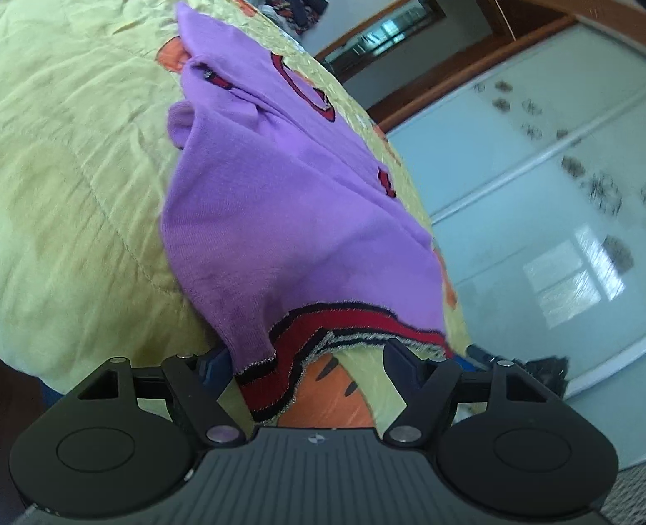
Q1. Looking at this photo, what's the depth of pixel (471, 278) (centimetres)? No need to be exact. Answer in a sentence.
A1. From the lens, pixel (471, 278) is about 92 cm away.

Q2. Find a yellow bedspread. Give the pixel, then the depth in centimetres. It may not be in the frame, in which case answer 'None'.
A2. (69, 179), 11 cm

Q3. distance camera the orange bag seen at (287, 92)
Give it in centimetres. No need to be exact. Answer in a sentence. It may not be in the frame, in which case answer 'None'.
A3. None

